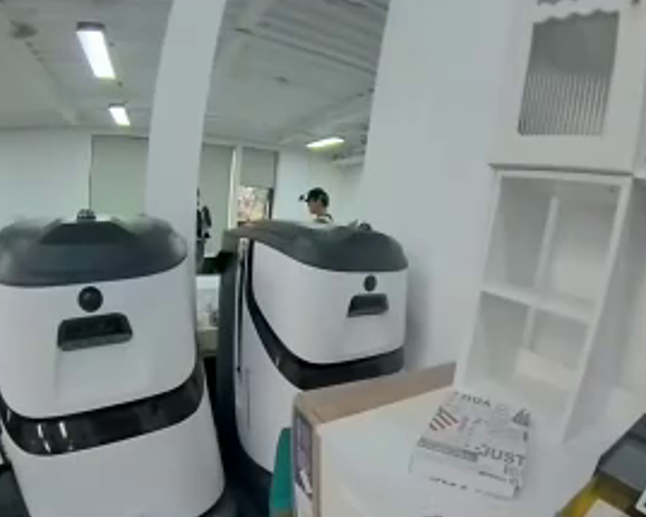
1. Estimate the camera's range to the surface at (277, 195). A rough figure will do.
approximately 6.2 m
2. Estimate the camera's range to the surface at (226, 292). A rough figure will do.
approximately 1.4 m
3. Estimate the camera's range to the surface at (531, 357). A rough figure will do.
approximately 0.8 m
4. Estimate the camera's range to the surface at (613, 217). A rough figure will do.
approximately 0.7 m
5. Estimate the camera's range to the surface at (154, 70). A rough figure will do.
approximately 4.0 m
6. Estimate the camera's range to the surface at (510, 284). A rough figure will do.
approximately 0.7 m
